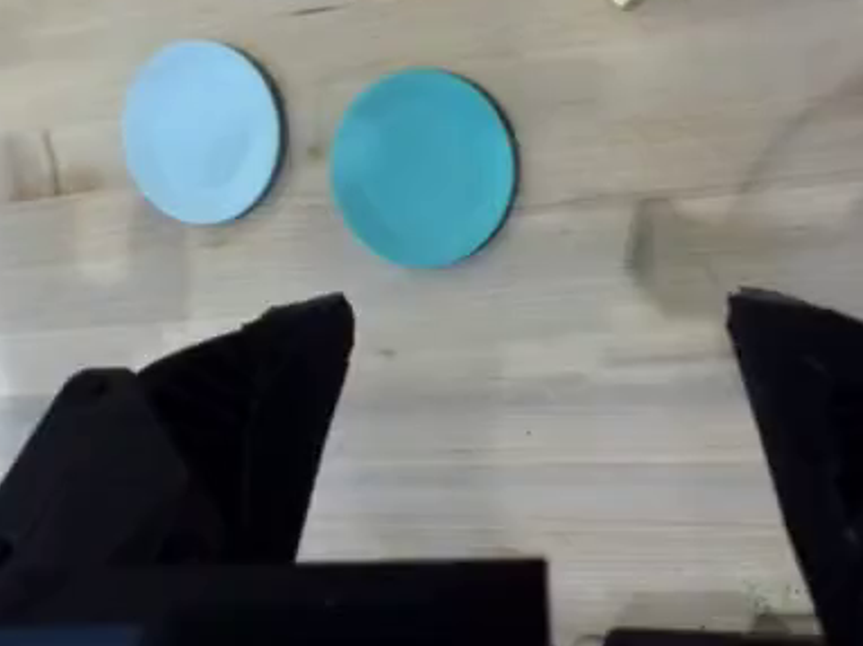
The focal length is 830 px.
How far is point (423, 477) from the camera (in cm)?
50.8
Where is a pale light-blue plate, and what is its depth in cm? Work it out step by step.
Position in the image: (199, 114)
Opposite edges: (203, 41), (203, 224)
Apparent span = 224 - 41 = 183 px
Actual span ≈ 11.5 cm
Distance = focal length × actual span / apparent span = 830 × 11.5 / 183 = 52.2 cm
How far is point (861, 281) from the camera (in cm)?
42.8
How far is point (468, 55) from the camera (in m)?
0.475
